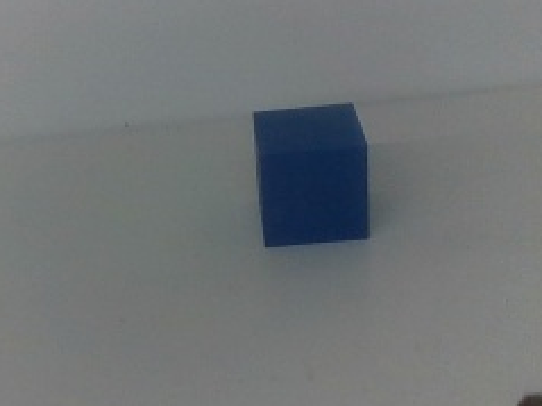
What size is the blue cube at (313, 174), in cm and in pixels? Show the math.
True size: about 6.7 cm
Edge pixels: (307, 107), (319, 240)
Size in pixels = sqrt((319 - 307)^2 + (240 - 107)^2) = 134 px
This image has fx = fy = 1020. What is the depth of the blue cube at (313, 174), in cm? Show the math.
Distance = focal length * true size / size in pixels = 1020 * 6.7 / 134 = 51.0 cm
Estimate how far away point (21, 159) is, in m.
0.641
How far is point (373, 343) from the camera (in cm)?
44.1
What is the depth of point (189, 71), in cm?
64.0
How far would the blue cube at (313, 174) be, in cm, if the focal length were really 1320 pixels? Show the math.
Distance = focal length * true size / size in pixels = 1320 * 6.7 / 134 = 66.0 cm
